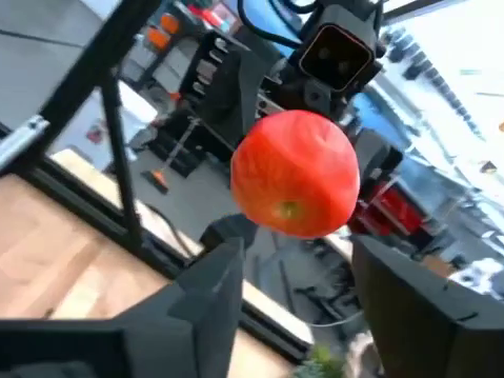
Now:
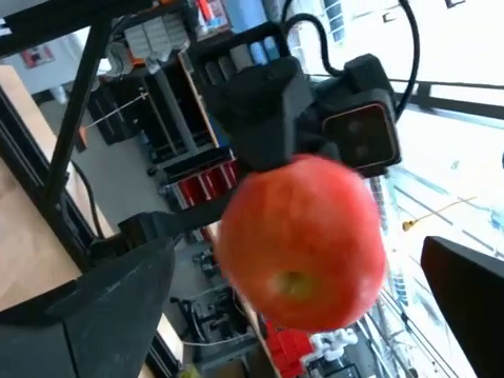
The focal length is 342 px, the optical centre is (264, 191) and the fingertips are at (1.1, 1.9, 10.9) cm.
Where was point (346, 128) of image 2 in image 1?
[319, 58]
